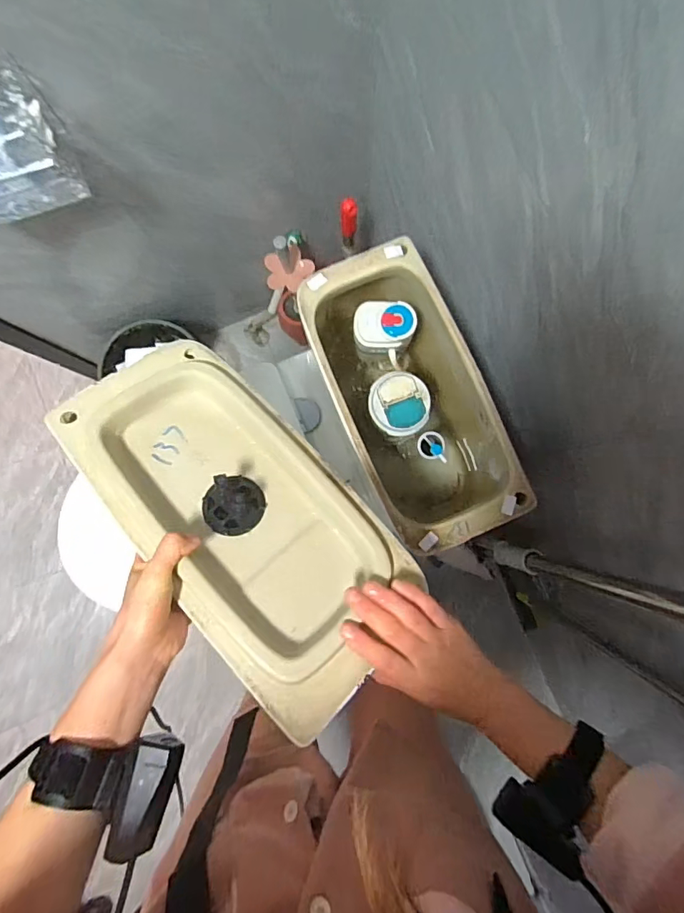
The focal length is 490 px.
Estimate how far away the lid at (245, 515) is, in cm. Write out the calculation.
Edge pixels: (105, 375), (361, 685)
Actual size ≈ 39.3 cm
Size in the image = √((361 - 105)² + (685 - 375)²) = 402 px
Distance from the camera = focal length × actual size / size in the image = 490 × 39.3 / 402 = 47.9 cm
